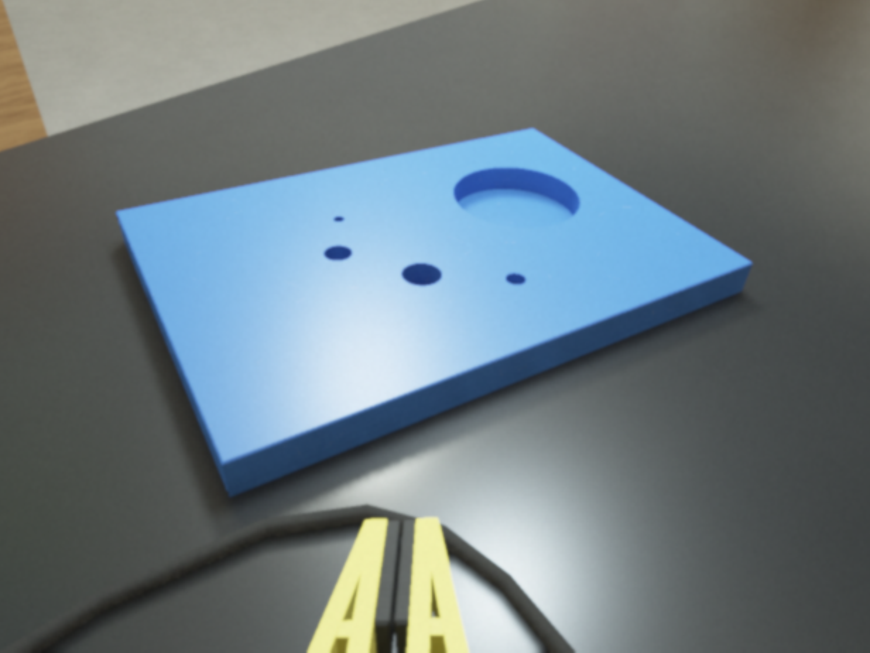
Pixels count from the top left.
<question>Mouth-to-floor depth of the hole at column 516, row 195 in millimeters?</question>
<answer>11</answer>
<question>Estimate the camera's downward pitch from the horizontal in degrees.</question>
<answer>39</answer>
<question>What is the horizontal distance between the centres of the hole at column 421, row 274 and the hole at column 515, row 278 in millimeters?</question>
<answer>33</answer>
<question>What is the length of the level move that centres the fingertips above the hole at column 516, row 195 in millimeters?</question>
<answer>186</answer>
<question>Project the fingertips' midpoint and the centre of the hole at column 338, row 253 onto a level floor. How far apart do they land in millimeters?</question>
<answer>134</answer>
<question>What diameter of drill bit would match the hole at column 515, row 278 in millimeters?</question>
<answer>7</answer>
